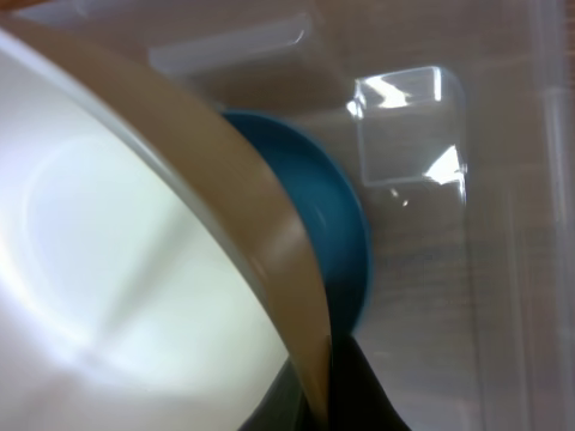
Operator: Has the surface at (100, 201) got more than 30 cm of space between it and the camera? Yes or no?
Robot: no
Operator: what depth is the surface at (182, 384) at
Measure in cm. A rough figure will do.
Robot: 16
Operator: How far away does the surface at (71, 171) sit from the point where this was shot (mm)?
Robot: 139
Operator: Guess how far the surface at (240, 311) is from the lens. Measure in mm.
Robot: 140
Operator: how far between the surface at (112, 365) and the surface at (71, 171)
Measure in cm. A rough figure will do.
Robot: 8
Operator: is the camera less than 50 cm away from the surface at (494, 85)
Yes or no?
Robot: yes
